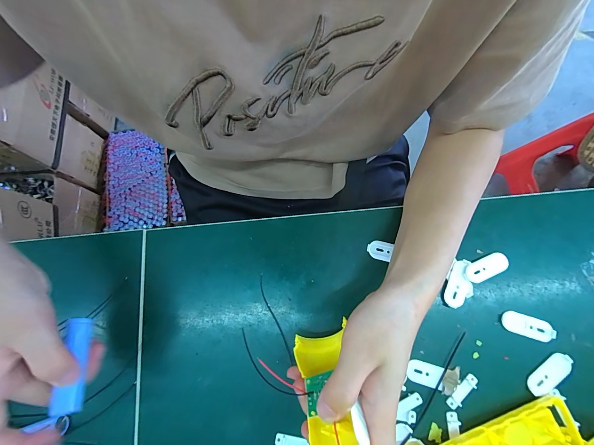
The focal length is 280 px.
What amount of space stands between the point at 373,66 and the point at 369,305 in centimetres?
18.3

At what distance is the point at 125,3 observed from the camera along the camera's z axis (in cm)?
16.8

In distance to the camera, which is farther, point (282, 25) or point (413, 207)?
point (413, 207)

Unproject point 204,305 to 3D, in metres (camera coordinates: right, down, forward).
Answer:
(-0.096, 0.086, 0.291)

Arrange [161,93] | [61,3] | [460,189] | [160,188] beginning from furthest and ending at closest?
[160,188], [460,189], [161,93], [61,3]

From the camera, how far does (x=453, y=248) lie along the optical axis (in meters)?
0.237

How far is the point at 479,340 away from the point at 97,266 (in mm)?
426

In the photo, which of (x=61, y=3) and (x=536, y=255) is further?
(x=536, y=255)

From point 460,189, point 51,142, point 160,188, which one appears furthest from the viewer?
point 160,188

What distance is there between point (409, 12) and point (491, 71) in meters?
0.092

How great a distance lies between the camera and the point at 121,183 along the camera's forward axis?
103.9 cm

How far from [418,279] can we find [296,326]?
0.437 ft

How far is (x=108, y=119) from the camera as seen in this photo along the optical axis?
1111mm

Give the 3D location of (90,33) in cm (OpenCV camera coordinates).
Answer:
(-13.7, -12.5, 18.4)

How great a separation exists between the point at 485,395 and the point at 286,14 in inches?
14.35

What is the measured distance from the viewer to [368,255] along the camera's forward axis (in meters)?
0.300

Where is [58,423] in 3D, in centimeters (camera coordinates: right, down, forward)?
(-21.4, 18.0, 24.9)

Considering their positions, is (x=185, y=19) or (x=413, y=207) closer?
(x=185, y=19)

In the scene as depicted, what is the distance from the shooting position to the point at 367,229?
30.7cm

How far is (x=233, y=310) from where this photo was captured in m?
0.288

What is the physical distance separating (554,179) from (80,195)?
178.0 cm

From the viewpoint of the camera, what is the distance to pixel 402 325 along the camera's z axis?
19.3cm

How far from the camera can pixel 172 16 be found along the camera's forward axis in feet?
0.575
